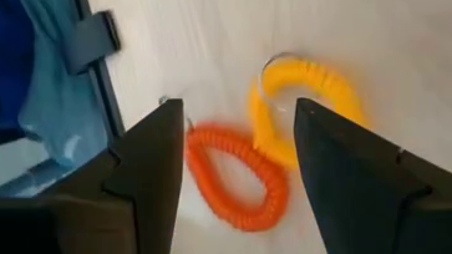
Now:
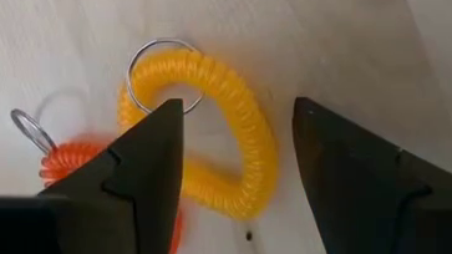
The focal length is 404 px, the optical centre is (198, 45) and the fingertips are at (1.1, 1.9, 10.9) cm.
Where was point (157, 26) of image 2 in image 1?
[282, 41]
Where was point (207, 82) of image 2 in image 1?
[321, 85]
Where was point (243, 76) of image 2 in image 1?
[348, 82]
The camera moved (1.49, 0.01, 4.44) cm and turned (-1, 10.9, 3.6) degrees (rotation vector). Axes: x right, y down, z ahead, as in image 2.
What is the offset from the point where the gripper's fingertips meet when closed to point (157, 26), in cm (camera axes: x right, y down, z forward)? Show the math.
In image 1: (282, 41)
Lens distortion: small
Corrected for the turn = (282, 41) rotated by (1, -10.9, -3.6) degrees = (203, 31)
Disparity in x = 203 - 157 = 46 px
Pixels from centre = 203 - 198 = 5 px
Depth = (focal length * move right - pixels from centre * move ahead) / disparity = (404 * 1.49 - 5 * 4.44) / 46 = (601.96 - 22.2) / 46 = 579.76 / 46 = 12.6 cm
Right of the camera = (x - centre x) * depth / focal length = (157 - 198) * 12.6 / 404 = -1.3 cm
Down from the camera = (y - centre y) * depth / focal length = (26 - 45) * 12.6 / 404 = -0.6 cm
From the fingertips = (right, down, depth) - fingertips = (-1.3, -0.6, 12.6) - (1.1, 1.9, 10.9) = (-2.4, -2.5, 1.7) cm
Between the fingers? no
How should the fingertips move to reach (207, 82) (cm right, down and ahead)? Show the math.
In image 1: (321, 85)
Lens distortion: small
Corrected for the turn = (321, 85) rotated by (1, -10.9, -3.6) degrees = (243, 71)
Disparity in x = 243 - 207 = 36 px
Pixels from centre = 243 - 198 = 45 px
Depth = (focal length * move right - pixels from centre * move ahead) / disparity = (404 * 1.49 - 45 * 4.44) / 36 = (601.96 - 199.8) / 36 = 402.16 / 36 = 11.2 cm
Right of the camera = (x - centre x) * depth / focal length = (207 - 198) * 11.2 / 404 = 0.2 cm
Down from the camera = (y - centre y) * depth / focal length = (82 - 45) * 11.2 / 404 = 1.0 cm
From the fingertips = (right, down, depth) - fingertips = (0.2, 1.0, 11.2) - (1.1, 1.9, 10.9) = (-0.9, -0.9, 0.3) cm
Between the fingers? maybe
